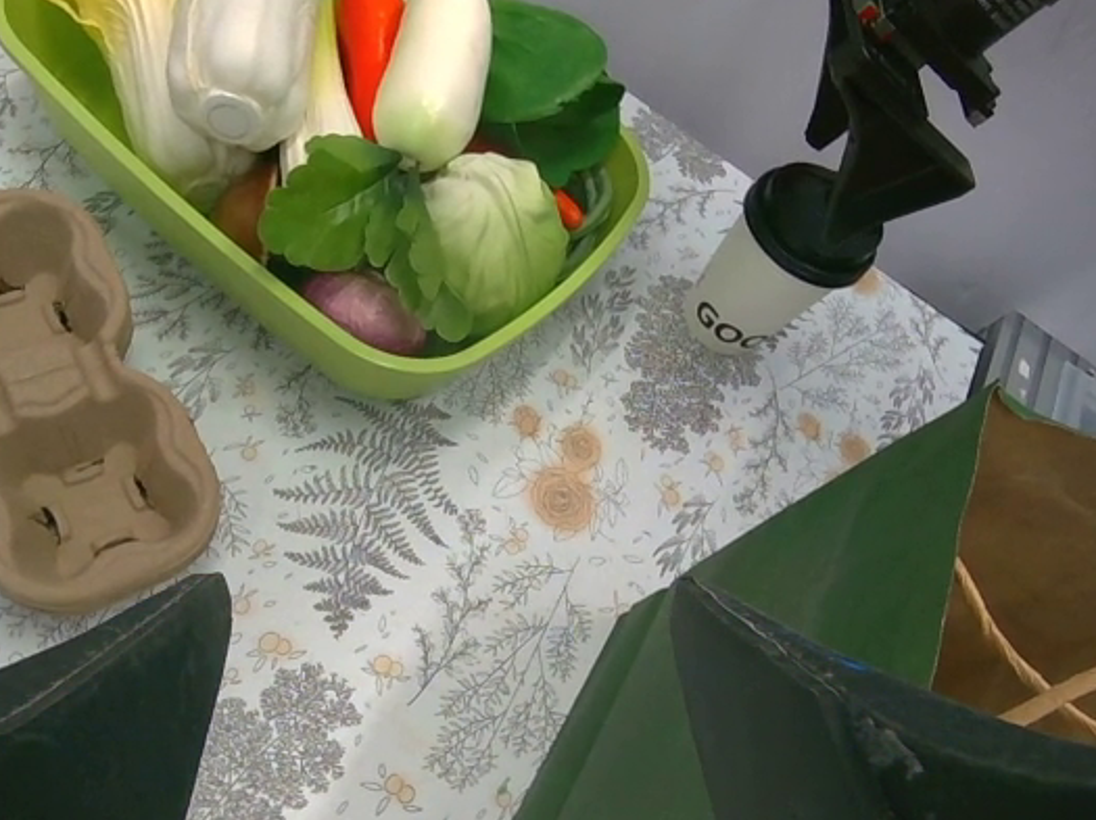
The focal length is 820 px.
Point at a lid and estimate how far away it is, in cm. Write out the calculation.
Pixel: (788, 203)
Edges: (764, 173), (857, 278)
Size in the image = sqrt((857 - 764)^2 + (278 - 173)^2) = 140 px
Physical size ≈ 8.7 cm
Depth = focal length * physical size / size in the image = 820 * 8.7 / 140 = 51.0 cm
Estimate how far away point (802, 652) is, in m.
0.106
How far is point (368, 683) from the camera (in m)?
0.429
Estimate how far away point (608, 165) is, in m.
0.546
